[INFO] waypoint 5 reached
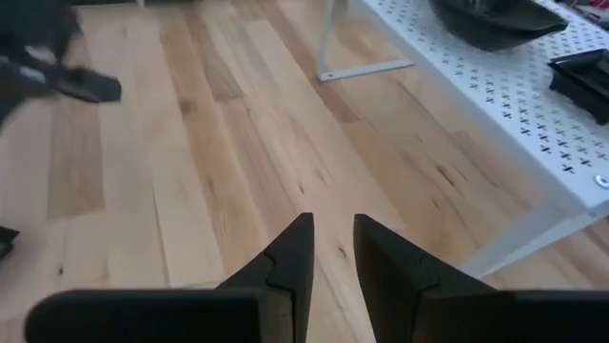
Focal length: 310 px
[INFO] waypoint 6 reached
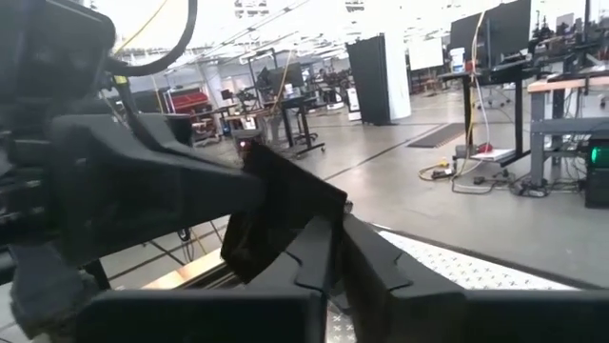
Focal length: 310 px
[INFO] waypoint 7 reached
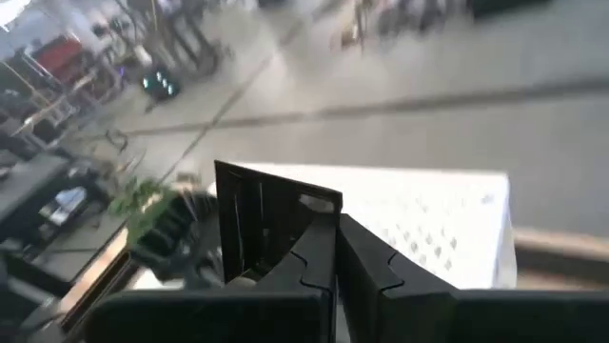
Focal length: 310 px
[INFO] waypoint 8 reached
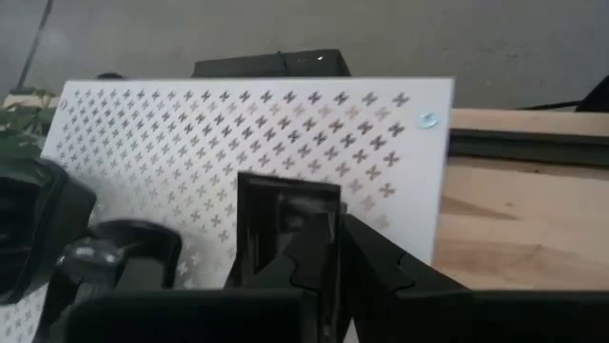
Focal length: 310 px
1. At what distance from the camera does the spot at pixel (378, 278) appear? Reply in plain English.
The depth is 2.6 inches.
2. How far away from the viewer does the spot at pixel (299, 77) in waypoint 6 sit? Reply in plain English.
Close to 192.1 inches.
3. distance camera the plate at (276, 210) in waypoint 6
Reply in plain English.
About 5.3 inches from the camera.
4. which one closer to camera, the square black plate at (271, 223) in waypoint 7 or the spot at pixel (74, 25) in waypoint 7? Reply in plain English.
The closer one is the square black plate at (271, 223) in waypoint 7.
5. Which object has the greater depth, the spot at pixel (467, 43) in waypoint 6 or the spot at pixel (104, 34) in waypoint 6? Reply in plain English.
The spot at pixel (467, 43) in waypoint 6 sits farther back.
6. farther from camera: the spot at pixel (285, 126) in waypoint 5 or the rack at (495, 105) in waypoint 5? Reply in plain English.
The spot at pixel (285, 126) in waypoint 5 is deeper.
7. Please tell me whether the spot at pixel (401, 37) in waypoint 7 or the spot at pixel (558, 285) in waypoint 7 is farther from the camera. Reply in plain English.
The spot at pixel (401, 37) in waypoint 7, by depth.
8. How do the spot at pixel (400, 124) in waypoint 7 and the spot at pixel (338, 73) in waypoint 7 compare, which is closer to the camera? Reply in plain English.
The spot at pixel (400, 124) in waypoint 7 is nearer.
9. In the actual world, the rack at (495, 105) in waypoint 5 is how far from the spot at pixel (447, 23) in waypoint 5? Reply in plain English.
Straight line: 3.7 inches.
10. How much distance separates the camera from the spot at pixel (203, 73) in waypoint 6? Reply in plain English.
About 192.3 inches.
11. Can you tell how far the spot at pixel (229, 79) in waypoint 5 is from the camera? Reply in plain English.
The depth is 16.5 inches.
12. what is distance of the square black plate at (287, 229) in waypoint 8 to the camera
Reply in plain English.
Looks like 5.2 inches.
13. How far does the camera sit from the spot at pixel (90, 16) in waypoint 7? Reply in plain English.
Roughly 146.7 inches.
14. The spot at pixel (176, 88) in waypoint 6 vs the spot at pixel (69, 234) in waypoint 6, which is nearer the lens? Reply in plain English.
The closer one is the spot at pixel (69, 234) in waypoint 6.
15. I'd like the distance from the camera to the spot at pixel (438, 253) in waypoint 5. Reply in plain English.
It's 11.4 inches away.
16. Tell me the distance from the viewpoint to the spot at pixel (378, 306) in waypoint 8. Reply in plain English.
I'd say 2.7 inches.
